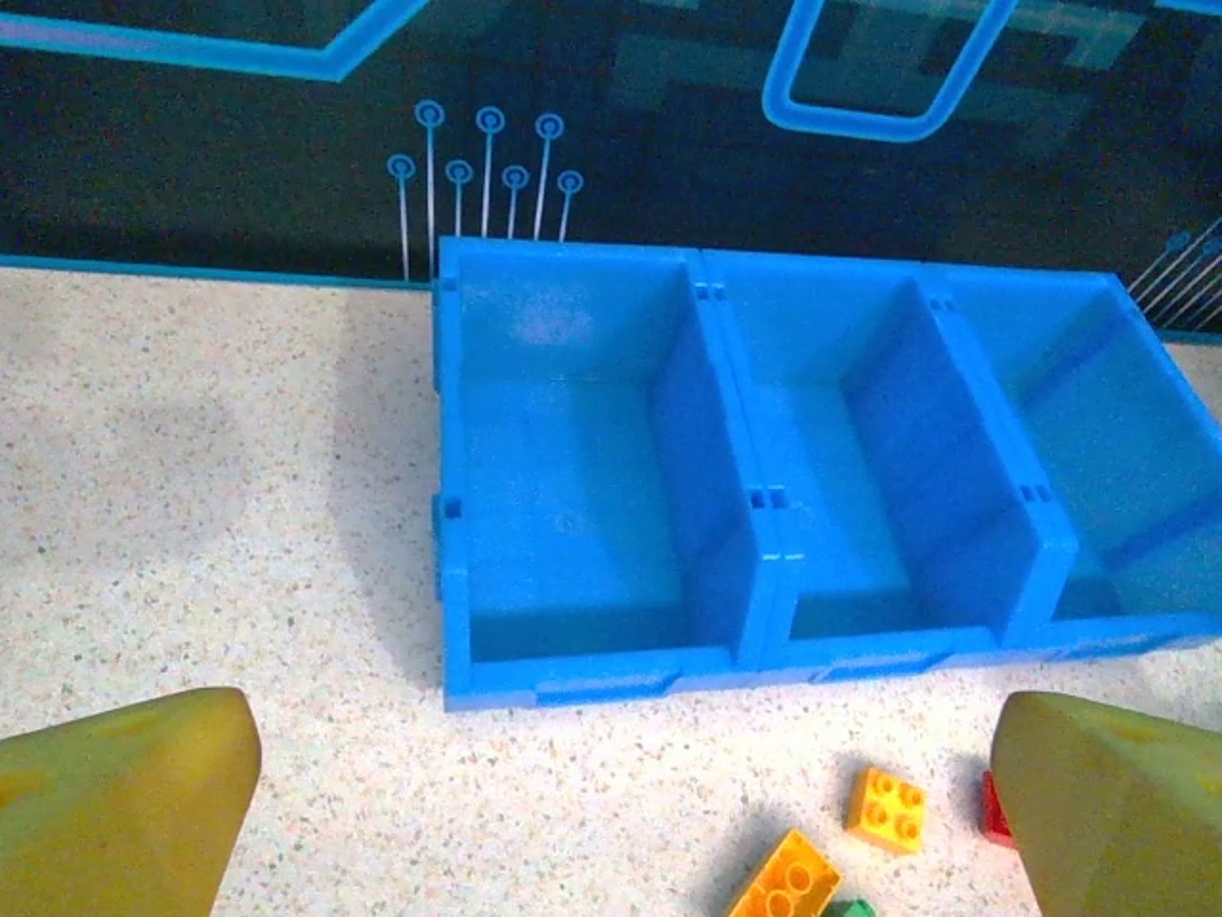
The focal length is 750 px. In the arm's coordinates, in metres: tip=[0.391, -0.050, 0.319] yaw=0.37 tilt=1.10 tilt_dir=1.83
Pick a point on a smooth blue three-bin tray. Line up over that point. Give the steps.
Smooth blue three-bin tray: at (732, 469)
Where the gripper would land: (481, 905)
Offset right in the image ≈ 0.099 m
Offset up in the image ≈ 0.186 m
Image right, in the arm's axes = (cos(yaw), sin(yaw)) = (cos(0.37), sin(0.37)) = (0.932, 0.362)
Image up, in the arm's axes = (-sin(yaw), cos(yaw)) = (-0.362, 0.932)
Move = offset right × image right + offset up × image up = 0.099 × (0.932, 0.362) + 0.186 × (-0.362, 0.932) = (0.025, 0.209) m
New position = tip + move = (0.391, -0.050) + (0.025, 0.209) = (0.416, 0.159) m
Distance to move = √(0.025² + 0.209²) = 0.210 m
Lined up to begin with (within 0.02 m)? 0.210 ≥ 0.02, so no
